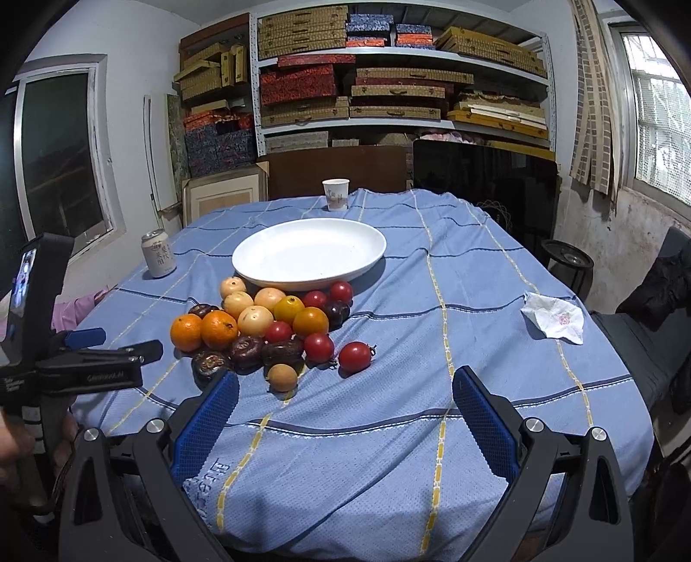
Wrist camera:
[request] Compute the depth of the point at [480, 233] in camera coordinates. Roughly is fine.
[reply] 51 cm
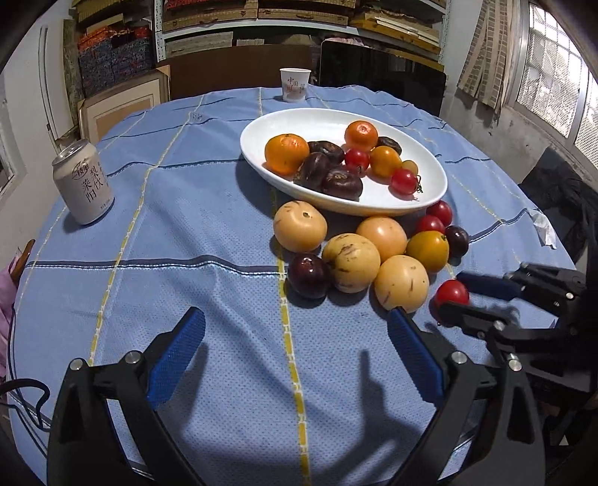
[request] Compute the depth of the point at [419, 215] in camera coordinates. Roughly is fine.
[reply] 22 cm
